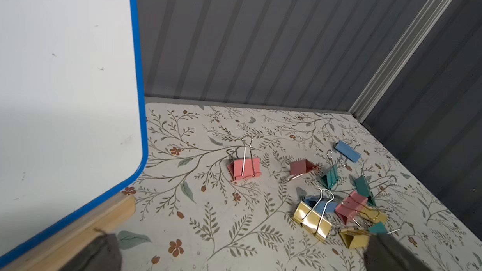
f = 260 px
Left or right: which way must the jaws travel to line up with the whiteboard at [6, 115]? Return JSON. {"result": "left"}
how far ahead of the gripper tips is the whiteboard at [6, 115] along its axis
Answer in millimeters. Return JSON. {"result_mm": 55}
